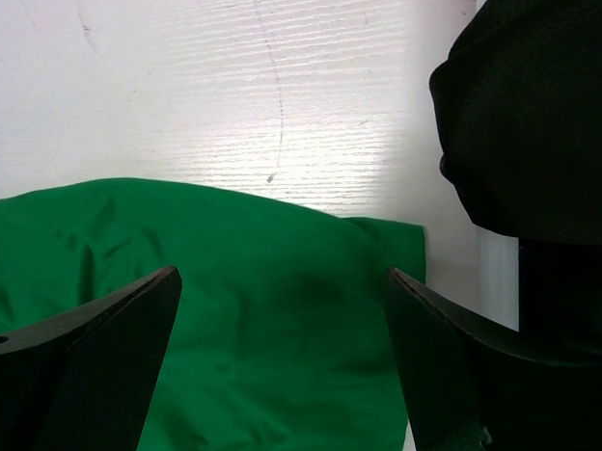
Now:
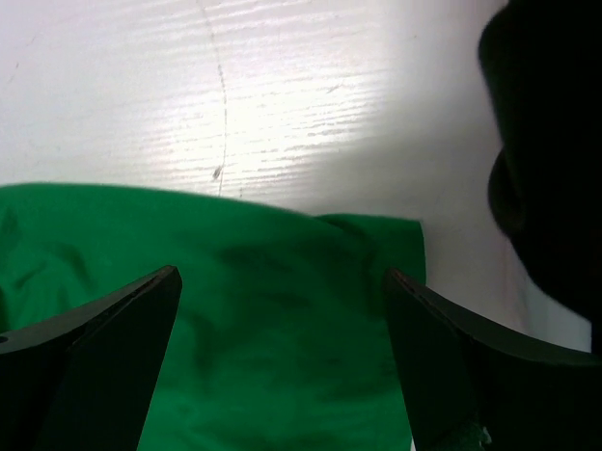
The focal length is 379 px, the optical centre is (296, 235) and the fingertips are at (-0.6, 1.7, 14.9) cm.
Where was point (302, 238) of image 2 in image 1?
[331, 234]
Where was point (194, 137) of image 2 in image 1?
[256, 150]
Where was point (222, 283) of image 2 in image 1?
[263, 266]
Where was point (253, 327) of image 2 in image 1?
[284, 303]
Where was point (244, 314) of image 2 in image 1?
[278, 292]
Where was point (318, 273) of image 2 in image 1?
[341, 263]
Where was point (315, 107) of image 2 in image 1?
[349, 135]
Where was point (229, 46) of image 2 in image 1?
[289, 87]
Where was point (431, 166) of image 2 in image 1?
[436, 184]
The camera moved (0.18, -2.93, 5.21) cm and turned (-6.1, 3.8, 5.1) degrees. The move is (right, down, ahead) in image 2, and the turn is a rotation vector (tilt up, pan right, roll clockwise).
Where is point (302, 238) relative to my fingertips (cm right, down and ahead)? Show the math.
Match in image 1: (331, 234)
Lens distortion: small
Corrected for the turn = (331, 234) rotated by (6.1, -3.8, -5.1) degrees = (304, 192)
Parallax in y = 192 − 238 = -46 px
Pixels from centre = 192 − 235 = -43 px
Depth = (focal length × move down − pixels from centre × move ahead) / parallax = (379 × (-2.93) − (-43) × 5.21) / (-46) = (-1110.47 − (-224.03)) / (-46) = -886.44 / (-46) = 19.3 cm
Right of the camera = (x − centre x) × depth / focal length = (302 − 296) × 19.3 / 379 = 0.3 cm
Down from the camera = (y − centre y) × depth / focal length = (238 − 235) × 19.3 / 379 = 0.2 cm
From the fingertips = (right, down, depth) − fingertips = (0.3, 0.2, 19.3) − (-0.6, 1.7, 14.9) = (0.9, -1.5, 4.4) cm
Would the fingertips close on that exact spot? no
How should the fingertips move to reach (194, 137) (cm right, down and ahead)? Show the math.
Match in image 1: (256, 150)
Lens distortion: small
Corrected for the turn = (256, 150) rotated by (6.1, -3.8, -5.1) degrees = (219, 111)
Parallax in y = 111 − 137 = -26 px
Pixels from centre = 111 − 235 = -124 px
Depth = (focal length × move down − pixels from centre × move ahead) / parallax = (379 × (-2.93) − (-124) × 5.21) / (-26) = (-1110.47 − (-646.04)) / (-26) = -464.43 / (-26) = 17.9 cm
Right of the camera = (x − centre x) × depth / focal length = (194 − 296) × 17.9 / 379 = -4.8 cm
Down from the camera = (y − centre y) × depth / focal length = (137 − 235) × 17.9 / 379 = -4.6 cm
From the fingertips = (right, down, depth) − fingertips = (-4.8, -4.6, 17.9) − (-0.6, 1.7, 14.9) = (-4.2, -6.3, 3.0) cm
Would the fingertips close on that exact spot? no
